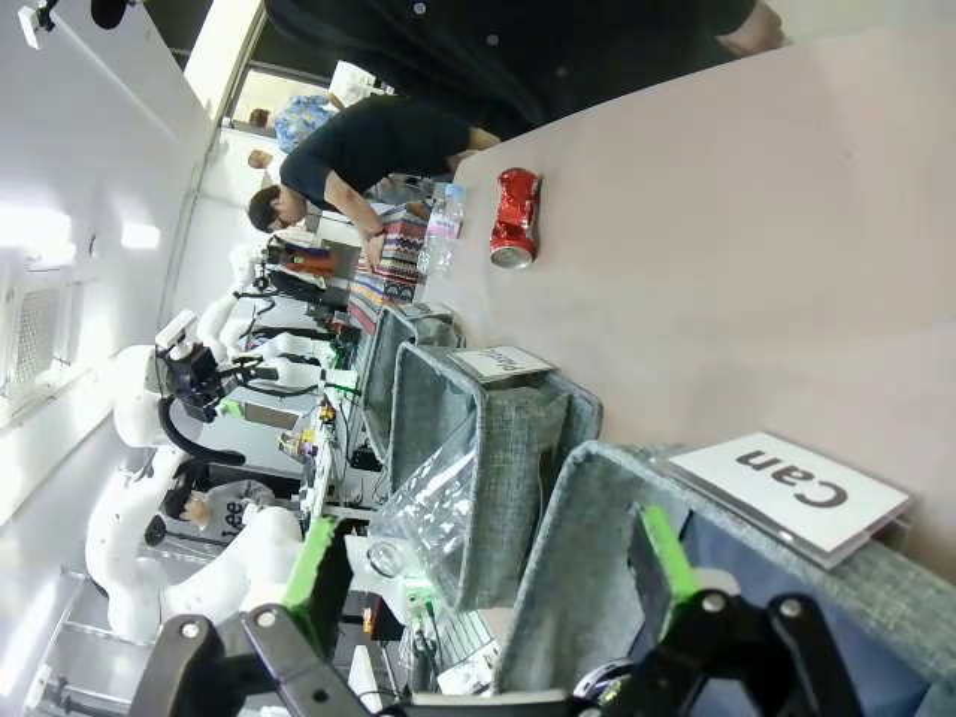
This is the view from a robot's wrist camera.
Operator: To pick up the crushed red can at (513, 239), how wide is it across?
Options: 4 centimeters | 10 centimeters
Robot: 4 centimeters
